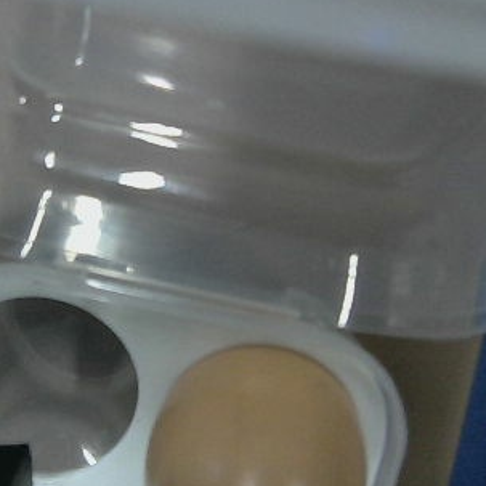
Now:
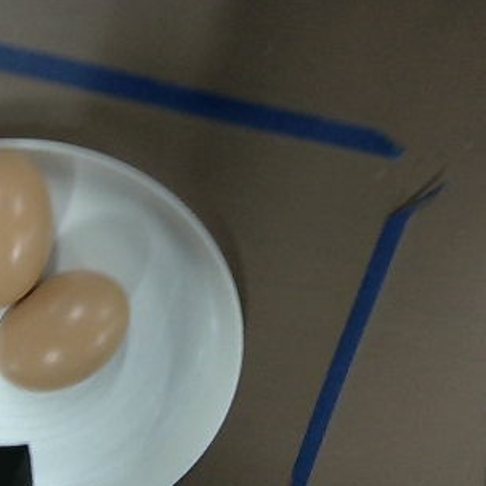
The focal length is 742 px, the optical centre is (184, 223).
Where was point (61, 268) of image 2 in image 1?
out of view
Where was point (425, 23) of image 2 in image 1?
out of view
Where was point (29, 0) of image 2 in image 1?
out of view
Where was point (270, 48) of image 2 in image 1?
out of view
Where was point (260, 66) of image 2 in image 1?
out of view
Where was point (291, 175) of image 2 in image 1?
out of view
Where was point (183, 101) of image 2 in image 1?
out of view
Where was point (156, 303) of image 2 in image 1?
out of view
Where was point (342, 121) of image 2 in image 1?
out of view
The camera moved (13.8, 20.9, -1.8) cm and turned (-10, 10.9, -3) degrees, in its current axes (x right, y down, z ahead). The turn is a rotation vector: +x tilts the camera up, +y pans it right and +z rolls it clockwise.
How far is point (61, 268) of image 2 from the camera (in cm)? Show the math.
Same point in image 1: out of view, so can't triangulate
Estimated depth ≈ 30.7 cm
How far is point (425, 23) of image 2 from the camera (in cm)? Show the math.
Same point in image 1: out of view, so can't triangulate
Estimated depth ≈ 29.2 cm
